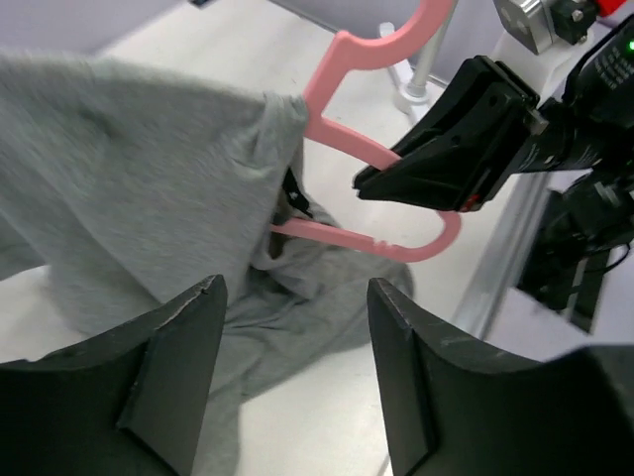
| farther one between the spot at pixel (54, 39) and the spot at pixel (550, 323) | The spot at pixel (54, 39) |
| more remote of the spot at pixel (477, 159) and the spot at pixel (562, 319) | The spot at pixel (562, 319) |
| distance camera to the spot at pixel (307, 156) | 24 inches |
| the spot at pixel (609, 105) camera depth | 11 inches |
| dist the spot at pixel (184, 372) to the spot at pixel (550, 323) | 21 inches |
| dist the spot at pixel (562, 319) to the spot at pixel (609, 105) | 13 inches |
